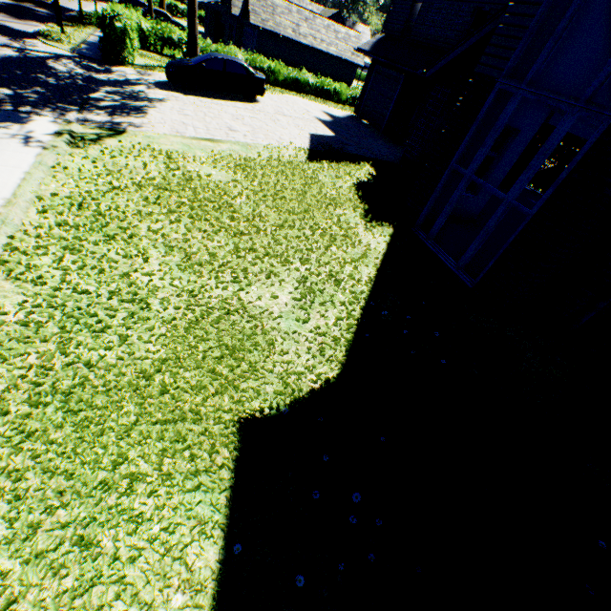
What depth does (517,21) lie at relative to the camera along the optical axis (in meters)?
6.00

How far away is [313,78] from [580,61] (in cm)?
2499

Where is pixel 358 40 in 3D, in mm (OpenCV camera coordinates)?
(5244, -26219, 30234)

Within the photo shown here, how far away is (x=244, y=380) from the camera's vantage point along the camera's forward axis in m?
4.45

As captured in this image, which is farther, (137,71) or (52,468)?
(137,71)

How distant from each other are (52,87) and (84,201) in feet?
27.5

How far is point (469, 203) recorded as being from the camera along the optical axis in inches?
402

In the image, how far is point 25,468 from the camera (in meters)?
3.12

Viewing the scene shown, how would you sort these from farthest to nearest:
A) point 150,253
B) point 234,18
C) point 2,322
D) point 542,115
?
point 234,18
point 542,115
point 150,253
point 2,322

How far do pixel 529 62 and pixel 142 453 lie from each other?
34.6ft

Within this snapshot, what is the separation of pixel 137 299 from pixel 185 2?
287 feet

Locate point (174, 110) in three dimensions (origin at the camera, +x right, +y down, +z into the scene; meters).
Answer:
(-5.39, -8.02, 12.55)

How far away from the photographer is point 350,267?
7.00 m

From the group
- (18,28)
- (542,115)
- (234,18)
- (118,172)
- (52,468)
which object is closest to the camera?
(52,468)

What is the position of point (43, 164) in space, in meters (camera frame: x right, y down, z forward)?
(-6.19, -3.33, 7.21)

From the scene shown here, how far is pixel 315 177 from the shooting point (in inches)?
420

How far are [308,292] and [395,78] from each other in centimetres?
1849

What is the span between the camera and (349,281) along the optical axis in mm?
6414

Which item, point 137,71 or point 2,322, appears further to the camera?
point 137,71

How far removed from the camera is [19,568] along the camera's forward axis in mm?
2643

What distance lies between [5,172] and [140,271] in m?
4.20

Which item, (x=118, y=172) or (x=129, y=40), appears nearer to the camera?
(x=118, y=172)

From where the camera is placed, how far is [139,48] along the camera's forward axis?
2105 centimetres
